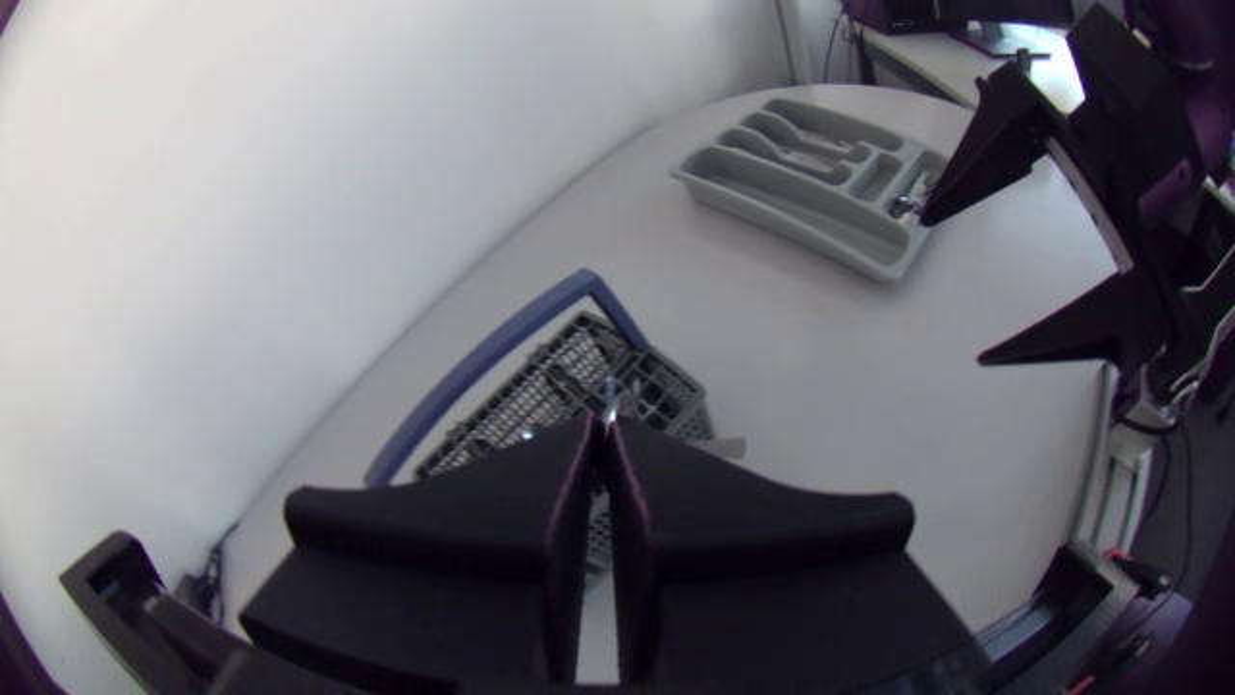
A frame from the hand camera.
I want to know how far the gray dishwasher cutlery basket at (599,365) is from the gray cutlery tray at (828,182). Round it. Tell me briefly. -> I get 43cm.
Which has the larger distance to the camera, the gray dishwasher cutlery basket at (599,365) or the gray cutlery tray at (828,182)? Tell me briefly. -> The gray cutlery tray, by depth.
